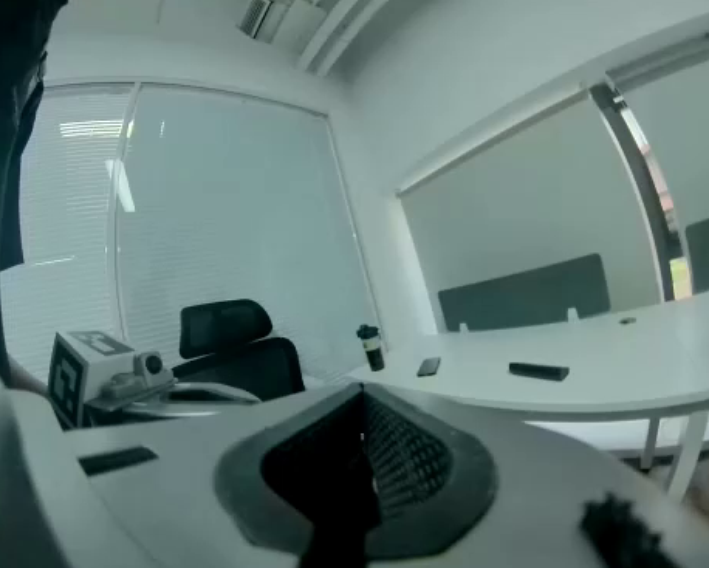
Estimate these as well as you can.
How far is the spot at (232, 116) from me, looking through this camera?
Answer: From the viewpoint of this photo, the spot at (232, 116) is 965 millimetres away.
How far is the case seen at (541, 372) from me, looking through this camera?
Answer: From the viewpoint of this photo, the case seen at (541, 372) is 512 millimetres away.
How far is the spot at (203, 180) from me, looking through this camera?
Answer: From the viewpoint of this photo, the spot at (203, 180) is 872 millimetres away.
